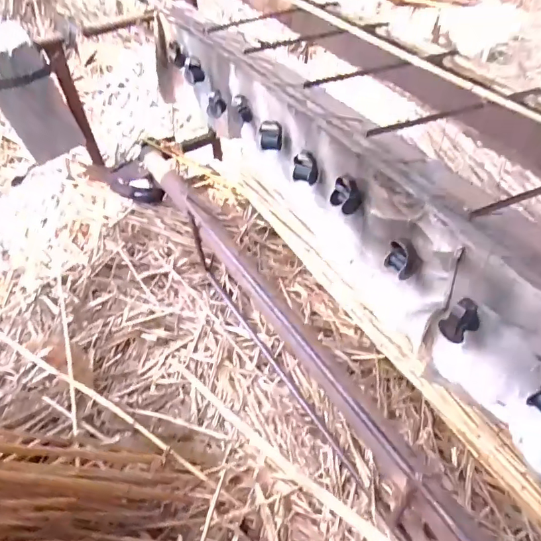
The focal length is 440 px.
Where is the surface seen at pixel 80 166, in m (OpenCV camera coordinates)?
(-0.772, -0.425, 1.805)

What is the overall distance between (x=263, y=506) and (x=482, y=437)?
54.5 cm

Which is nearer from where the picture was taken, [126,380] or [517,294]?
[517,294]

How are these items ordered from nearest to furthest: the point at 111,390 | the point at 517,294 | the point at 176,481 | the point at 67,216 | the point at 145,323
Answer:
the point at 517,294, the point at 176,481, the point at 111,390, the point at 145,323, the point at 67,216

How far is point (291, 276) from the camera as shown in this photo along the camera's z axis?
62.28 inches

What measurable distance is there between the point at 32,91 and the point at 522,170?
4.809ft

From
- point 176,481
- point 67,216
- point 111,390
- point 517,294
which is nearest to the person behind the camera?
point 517,294

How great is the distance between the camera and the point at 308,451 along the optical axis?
1155 mm

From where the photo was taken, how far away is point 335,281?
4.630ft

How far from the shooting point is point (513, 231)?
0.59 metres

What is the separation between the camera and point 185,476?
3.582ft

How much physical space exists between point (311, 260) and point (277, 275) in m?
0.16

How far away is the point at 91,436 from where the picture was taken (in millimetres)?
1082

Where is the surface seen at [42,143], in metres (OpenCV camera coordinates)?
(-0.820, -0.456, 1.594)

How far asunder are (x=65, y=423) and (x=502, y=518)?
1062mm

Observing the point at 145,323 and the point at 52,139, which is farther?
the point at 52,139

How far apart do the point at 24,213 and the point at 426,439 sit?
157.8 cm

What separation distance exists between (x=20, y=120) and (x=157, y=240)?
1.965 feet

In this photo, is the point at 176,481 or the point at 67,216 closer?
the point at 176,481

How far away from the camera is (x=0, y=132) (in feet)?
7.21

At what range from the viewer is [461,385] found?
2.665 ft

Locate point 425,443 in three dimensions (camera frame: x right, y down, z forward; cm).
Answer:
(38.7, 43.2, 111.0)

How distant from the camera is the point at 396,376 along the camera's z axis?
4.245ft
